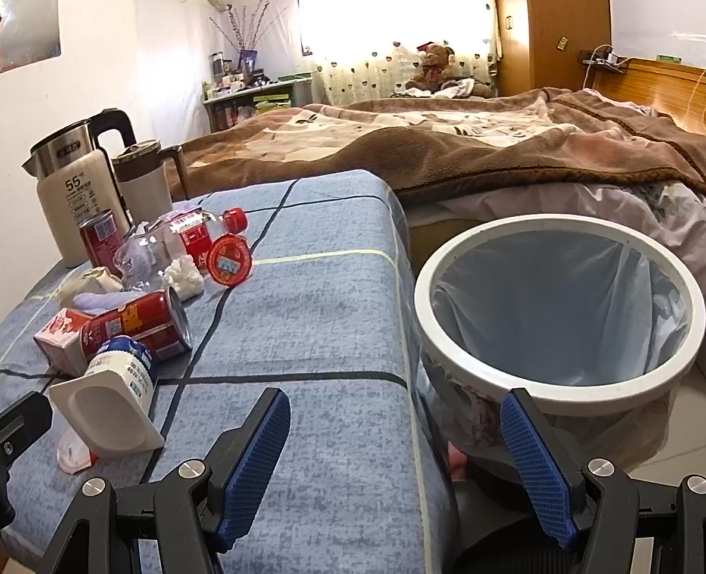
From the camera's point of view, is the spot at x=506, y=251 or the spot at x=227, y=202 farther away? the spot at x=227, y=202
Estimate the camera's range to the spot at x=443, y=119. 1374 millimeters
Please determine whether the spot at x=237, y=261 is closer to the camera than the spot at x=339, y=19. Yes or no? yes
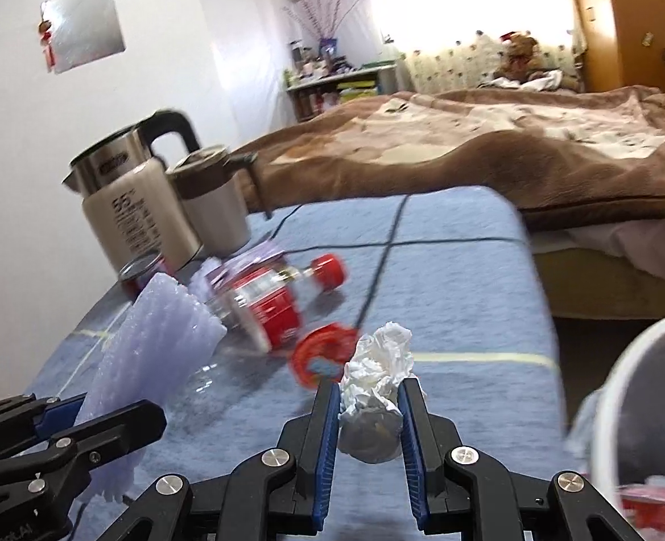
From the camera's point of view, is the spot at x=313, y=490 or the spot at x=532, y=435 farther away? the spot at x=532, y=435
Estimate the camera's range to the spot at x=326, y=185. 657 millimeters
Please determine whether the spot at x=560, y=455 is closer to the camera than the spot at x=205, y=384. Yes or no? yes
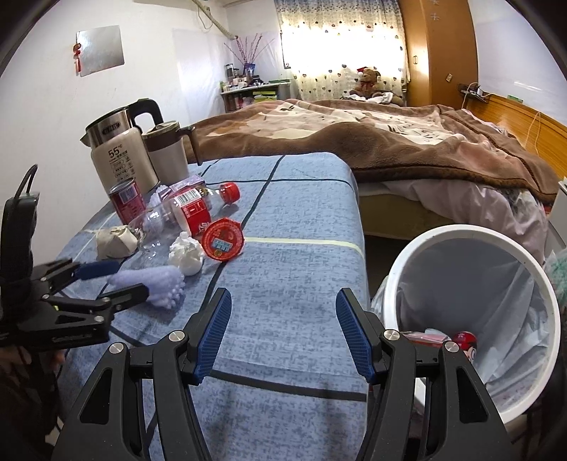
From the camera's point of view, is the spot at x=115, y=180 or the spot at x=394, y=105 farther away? the spot at x=394, y=105
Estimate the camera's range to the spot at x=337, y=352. 144 millimeters
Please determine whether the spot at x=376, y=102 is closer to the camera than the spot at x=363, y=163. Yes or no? no
